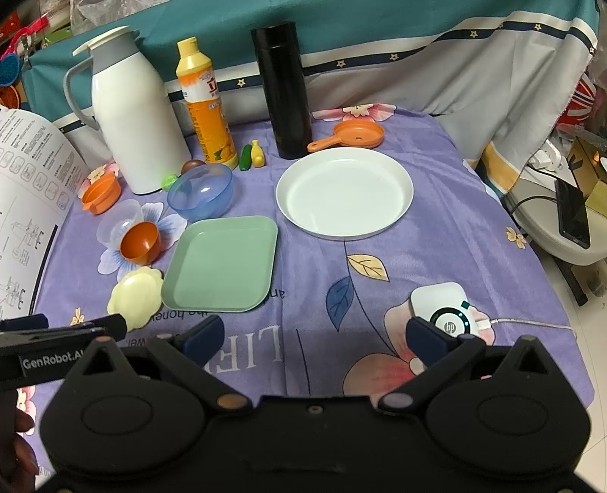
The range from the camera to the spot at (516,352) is 0.065 meters.
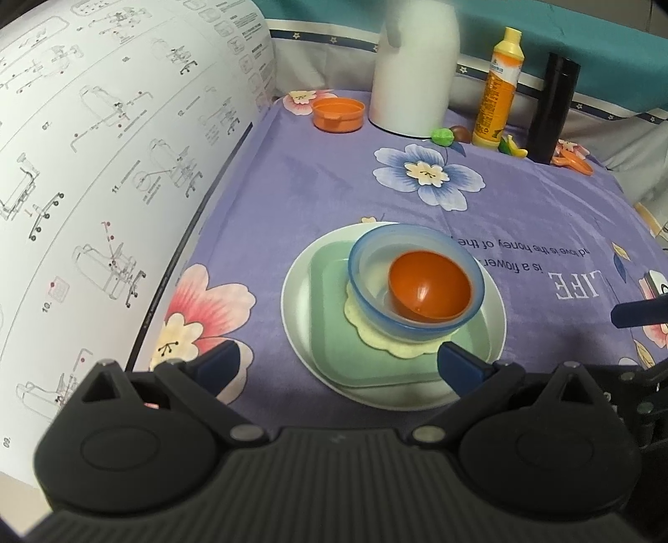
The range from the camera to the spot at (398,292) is 0.231 meters.
